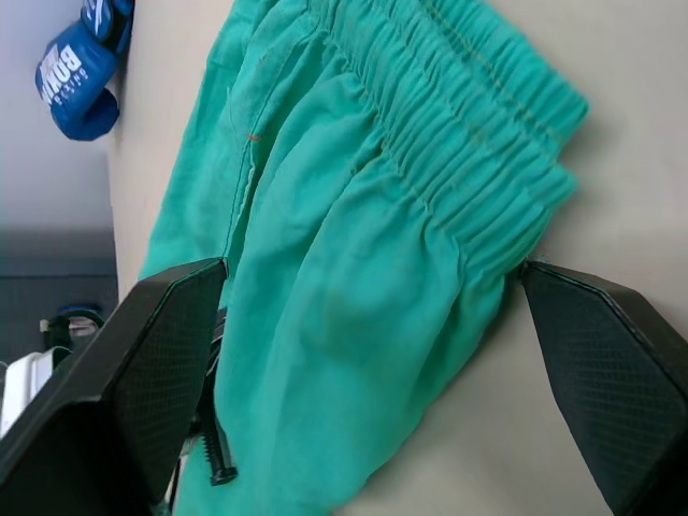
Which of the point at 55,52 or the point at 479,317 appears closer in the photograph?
the point at 479,317

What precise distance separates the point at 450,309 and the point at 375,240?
23 millimetres

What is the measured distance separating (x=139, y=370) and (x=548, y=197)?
0.078 metres

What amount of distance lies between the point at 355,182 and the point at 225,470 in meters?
0.185

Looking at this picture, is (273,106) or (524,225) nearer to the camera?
(524,225)

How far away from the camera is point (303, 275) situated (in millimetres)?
121

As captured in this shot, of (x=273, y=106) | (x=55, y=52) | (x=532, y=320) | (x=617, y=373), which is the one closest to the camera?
(x=617, y=373)

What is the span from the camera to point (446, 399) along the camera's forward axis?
112 millimetres

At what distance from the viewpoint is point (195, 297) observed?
0.083 meters

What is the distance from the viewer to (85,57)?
635 millimetres

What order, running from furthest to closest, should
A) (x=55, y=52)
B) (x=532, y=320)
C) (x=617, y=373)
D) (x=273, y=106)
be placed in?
(x=55, y=52), (x=273, y=106), (x=532, y=320), (x=617, y=373)

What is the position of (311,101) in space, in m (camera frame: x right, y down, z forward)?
(-0.010, -0.046, 0.126)

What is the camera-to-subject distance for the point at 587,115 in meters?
0.081

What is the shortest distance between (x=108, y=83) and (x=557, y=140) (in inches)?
32.69

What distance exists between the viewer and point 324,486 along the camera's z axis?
0.435 feet

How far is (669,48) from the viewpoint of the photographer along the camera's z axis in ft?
0.244

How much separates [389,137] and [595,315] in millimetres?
59

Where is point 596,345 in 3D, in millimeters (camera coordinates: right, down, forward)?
(44, 16, 73)

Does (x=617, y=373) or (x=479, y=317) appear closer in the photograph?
(x=617, y=373)

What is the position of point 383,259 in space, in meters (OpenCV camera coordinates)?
(0.009, 0.001, 0.099)

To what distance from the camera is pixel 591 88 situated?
0.081 meters

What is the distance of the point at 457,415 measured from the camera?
0.362 ft

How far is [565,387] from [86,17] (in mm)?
789
